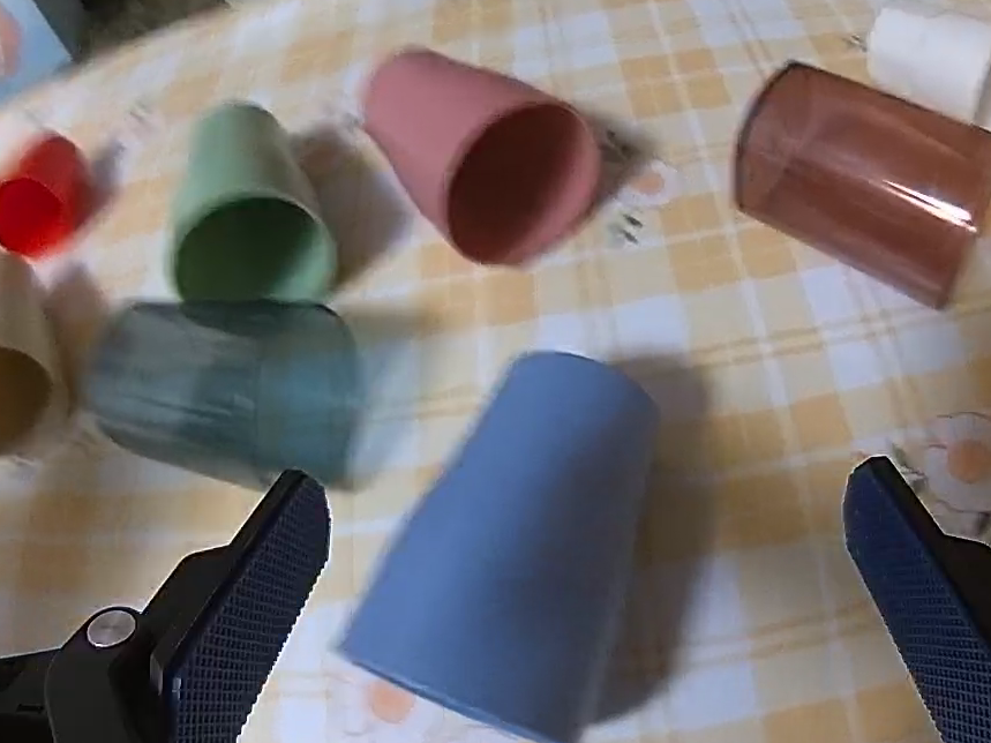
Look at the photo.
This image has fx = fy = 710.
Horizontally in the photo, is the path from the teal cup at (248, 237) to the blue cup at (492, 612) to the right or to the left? Right
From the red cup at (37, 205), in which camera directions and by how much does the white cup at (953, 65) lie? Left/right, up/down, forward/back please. Right: 51.0 cm, then up: 4.0 cm, then back: 9.9 cm
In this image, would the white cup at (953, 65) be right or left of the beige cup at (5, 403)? Right
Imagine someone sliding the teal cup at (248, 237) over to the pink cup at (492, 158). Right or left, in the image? Right
